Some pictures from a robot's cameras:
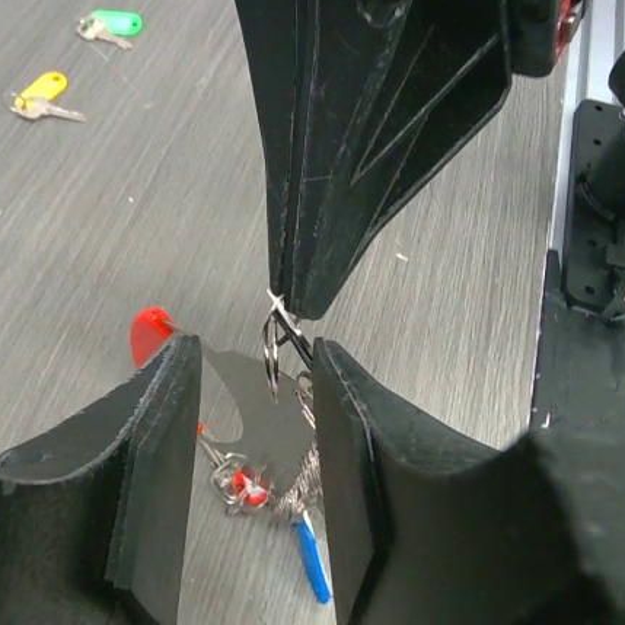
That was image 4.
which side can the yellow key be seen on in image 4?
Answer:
Left.
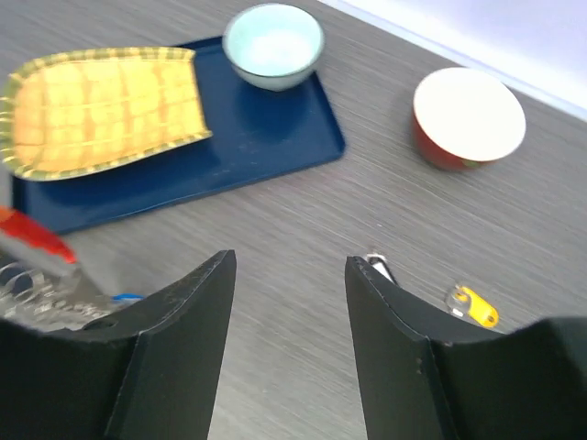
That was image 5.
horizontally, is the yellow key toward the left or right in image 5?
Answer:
Right.
